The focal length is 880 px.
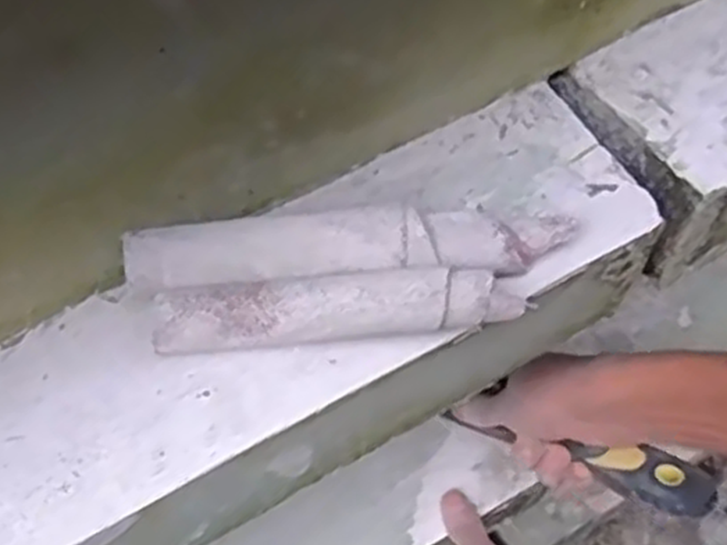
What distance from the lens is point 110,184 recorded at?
29.5 cm

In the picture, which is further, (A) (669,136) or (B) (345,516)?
(B) (345,516)

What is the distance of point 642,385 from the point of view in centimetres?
45.9

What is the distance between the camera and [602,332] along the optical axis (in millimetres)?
642

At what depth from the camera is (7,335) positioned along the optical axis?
32.3 cm

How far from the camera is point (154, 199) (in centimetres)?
31.3

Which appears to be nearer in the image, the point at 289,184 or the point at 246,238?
the point at 246,238

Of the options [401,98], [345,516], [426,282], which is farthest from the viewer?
[345,516]

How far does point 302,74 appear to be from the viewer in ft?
1.008

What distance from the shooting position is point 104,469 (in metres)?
0.302

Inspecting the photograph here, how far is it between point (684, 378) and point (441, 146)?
18.0cm

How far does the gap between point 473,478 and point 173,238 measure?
0.349 metres

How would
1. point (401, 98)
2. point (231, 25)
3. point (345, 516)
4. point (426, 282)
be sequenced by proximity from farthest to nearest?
point (345, 516) → point (401, 98) → point (426, 282) → point (231, 25)

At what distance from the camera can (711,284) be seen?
652mm

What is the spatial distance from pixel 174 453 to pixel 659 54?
0.269 meters

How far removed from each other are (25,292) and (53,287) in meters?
0.011

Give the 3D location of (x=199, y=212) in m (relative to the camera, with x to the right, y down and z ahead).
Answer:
(-0.062, -0.023, 0.328)

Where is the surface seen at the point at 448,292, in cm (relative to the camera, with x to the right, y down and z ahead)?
(2.9, 0.7, 30.2)

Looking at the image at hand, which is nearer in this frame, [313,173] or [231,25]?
[231,25]

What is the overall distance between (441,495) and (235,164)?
33.7 centimetres

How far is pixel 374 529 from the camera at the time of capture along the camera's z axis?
565 mm

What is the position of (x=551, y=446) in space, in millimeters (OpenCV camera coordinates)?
(112, 104, 522)

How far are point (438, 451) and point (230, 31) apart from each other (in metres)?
0.386
